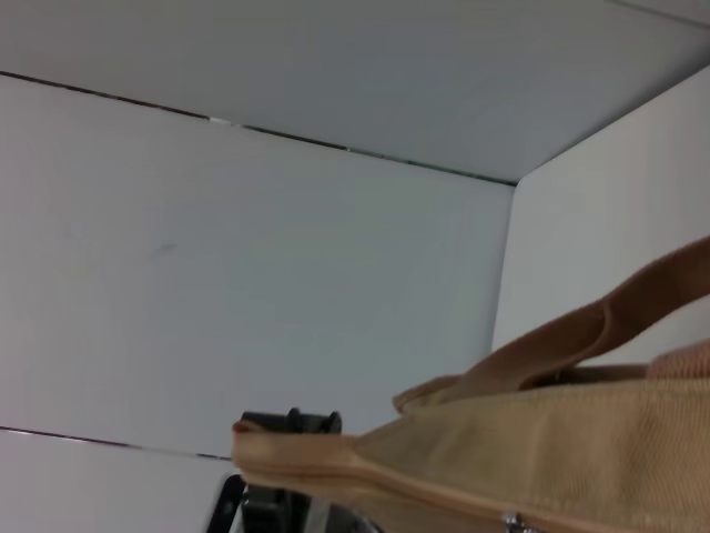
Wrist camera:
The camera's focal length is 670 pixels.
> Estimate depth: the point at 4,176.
Approx. 78.0 cm.
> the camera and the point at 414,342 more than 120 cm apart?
No.
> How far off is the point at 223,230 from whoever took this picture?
Approx. 82.2 cm.
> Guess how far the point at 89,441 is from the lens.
Approx. 77.2 cm.
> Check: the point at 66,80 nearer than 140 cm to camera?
Yes.
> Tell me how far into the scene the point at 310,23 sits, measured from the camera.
Approx. 59.8 cm.
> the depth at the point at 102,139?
Approx. 80.4 cm.
